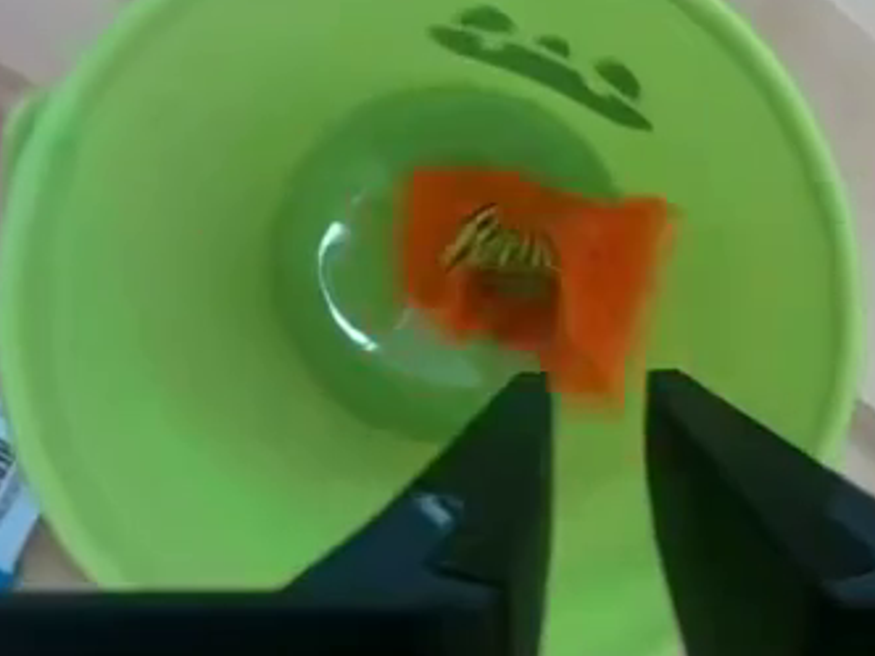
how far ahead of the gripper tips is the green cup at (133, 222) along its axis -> Approx. 6.2 centimetres.
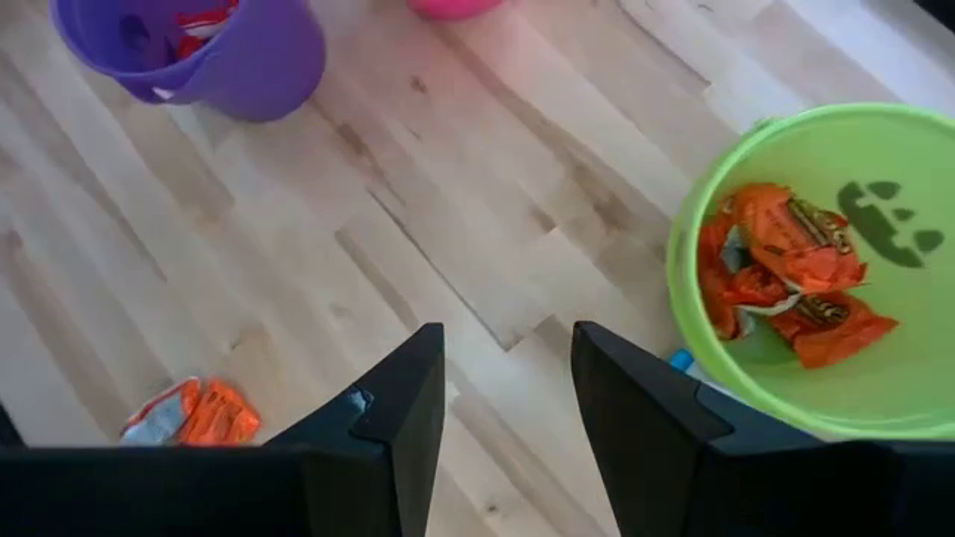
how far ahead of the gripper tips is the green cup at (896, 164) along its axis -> Approx. 14.2 centimetres.
